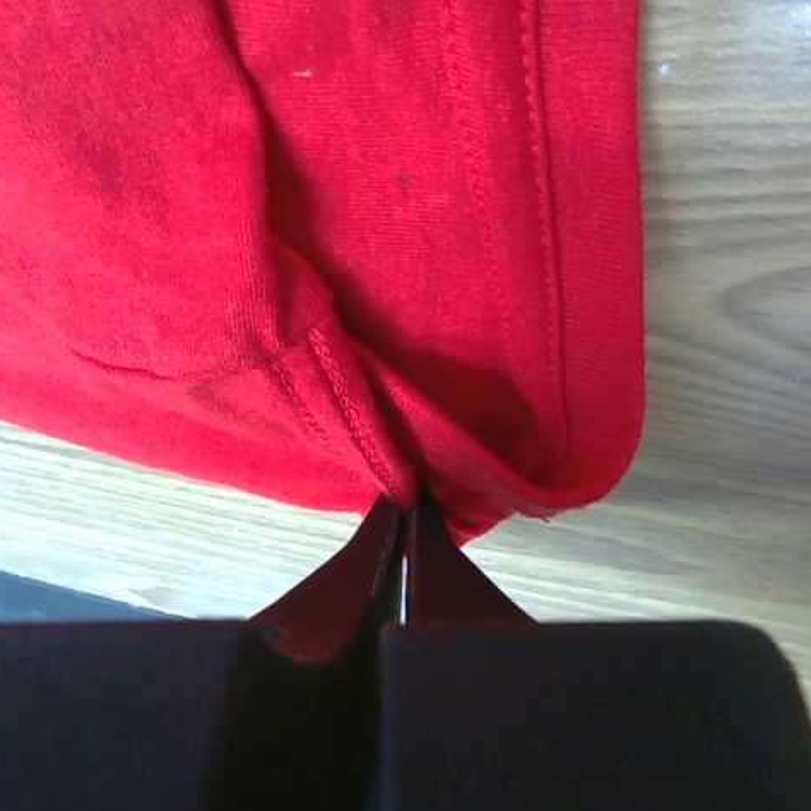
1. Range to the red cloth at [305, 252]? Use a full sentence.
The camera sees the red cloth at [305, 252] at a depth of 10.6 cm.
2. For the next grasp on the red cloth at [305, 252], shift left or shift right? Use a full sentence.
To grasp the red cloth at [305, 252], the jaws have to slide left.
